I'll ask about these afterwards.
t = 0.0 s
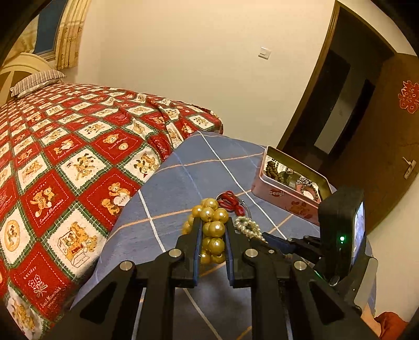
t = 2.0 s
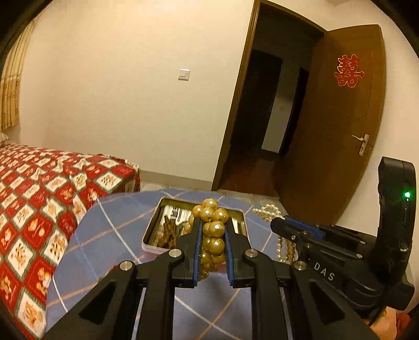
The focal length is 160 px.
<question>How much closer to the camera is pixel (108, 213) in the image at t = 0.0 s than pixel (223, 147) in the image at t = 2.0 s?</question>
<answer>49.0 in</answer>
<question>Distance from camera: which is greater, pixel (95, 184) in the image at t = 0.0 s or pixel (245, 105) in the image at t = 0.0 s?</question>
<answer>Pixel (245, 105) in the image at t = 0.0 s</answer>
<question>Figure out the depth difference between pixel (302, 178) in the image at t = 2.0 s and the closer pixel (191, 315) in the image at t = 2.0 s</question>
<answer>Around 47.3 in</answer>
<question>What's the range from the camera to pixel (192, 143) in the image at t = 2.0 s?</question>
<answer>Around 55.0 in</answer>
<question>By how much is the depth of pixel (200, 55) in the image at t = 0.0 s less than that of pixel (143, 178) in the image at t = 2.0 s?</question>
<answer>16.8 in</answer>
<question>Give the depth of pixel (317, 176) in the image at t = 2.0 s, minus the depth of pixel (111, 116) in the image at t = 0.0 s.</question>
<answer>31.8 in</answer>
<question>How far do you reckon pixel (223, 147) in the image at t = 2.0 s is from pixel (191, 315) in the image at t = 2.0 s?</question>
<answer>Around 53.4 in</answer>
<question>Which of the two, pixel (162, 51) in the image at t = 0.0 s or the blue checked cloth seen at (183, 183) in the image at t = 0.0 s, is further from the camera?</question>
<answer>Pixel (162, 51) in the image at t = 0.0 s</answer>
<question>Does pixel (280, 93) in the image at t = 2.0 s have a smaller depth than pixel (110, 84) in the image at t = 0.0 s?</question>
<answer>No</answer>
